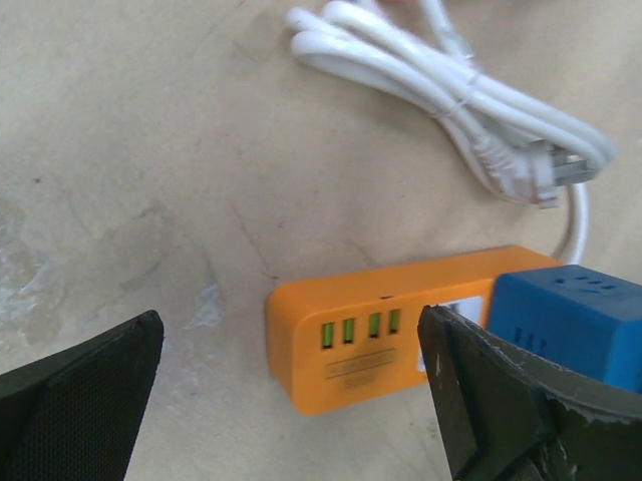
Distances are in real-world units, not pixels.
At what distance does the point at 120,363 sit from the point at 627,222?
1.054ft

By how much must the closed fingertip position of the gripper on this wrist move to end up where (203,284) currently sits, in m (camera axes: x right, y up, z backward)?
(-0.042, 0.007, -0.035)

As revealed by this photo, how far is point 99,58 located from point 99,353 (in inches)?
4.29

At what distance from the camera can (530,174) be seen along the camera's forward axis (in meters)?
0.207

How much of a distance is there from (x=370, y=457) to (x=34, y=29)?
0.812ft

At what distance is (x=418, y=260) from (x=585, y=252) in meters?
0.133

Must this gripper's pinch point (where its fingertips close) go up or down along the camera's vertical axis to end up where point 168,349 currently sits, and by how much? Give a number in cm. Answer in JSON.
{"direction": "down", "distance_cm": 2.1}

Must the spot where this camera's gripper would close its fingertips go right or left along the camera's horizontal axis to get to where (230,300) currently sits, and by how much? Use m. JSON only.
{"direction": "left", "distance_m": 0.032}

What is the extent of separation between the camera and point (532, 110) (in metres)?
0.188

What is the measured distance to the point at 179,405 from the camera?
0.188m

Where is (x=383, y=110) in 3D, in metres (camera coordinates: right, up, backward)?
(0.030, 0.061, -0.204)

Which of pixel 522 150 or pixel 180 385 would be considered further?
pixel 522 150

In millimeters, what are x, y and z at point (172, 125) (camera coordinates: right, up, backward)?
(-58, 45, -168)

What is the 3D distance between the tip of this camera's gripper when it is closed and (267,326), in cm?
5.4

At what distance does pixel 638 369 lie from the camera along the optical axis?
16.2 centimetres

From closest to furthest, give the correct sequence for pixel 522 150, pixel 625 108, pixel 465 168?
pixel 522 150, pixel 465 168, pixel 625 108

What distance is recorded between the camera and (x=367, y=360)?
184 millimetres

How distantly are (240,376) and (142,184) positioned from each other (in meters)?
0.095

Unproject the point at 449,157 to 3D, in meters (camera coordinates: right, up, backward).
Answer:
(0.067, 0.043, -0.223)

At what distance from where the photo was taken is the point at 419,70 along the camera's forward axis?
169 mm

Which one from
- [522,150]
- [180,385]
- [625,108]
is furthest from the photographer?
[625,108]

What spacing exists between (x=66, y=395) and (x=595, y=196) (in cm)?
30.1

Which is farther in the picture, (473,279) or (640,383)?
(473,279)

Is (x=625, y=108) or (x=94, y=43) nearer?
(x=94, y=43)

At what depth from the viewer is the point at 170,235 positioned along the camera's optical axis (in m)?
0.175

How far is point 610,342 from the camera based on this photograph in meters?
0.153

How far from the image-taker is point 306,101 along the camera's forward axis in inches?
7.39
